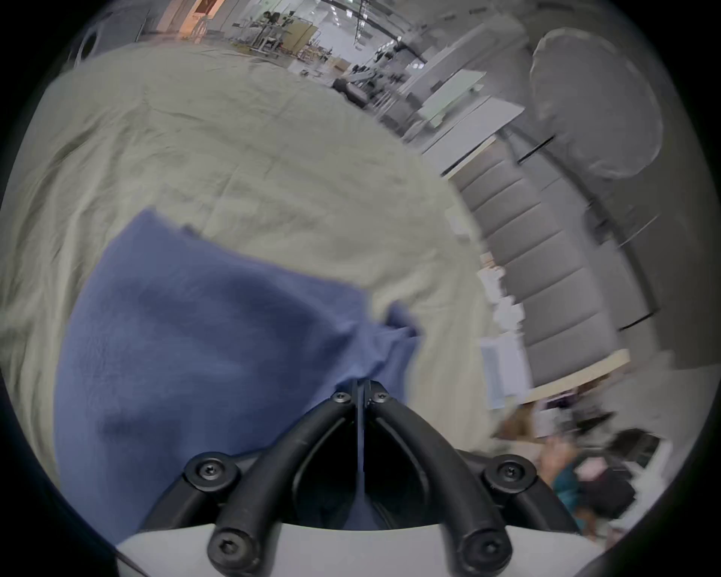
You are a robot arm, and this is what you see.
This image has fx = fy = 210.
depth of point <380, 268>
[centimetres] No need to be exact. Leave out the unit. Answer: 25
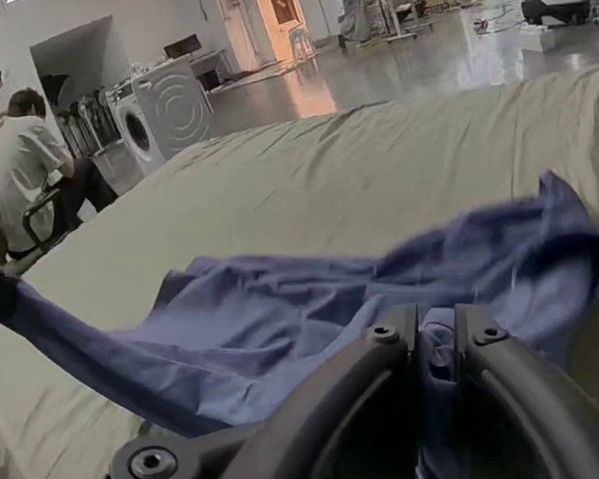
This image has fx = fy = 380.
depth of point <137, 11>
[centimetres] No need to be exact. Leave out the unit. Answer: 669
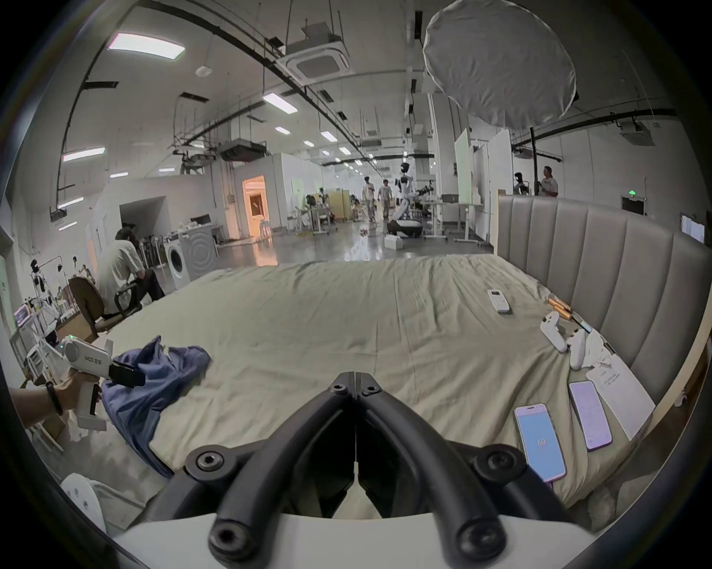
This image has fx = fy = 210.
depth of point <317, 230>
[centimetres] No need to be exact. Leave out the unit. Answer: 626
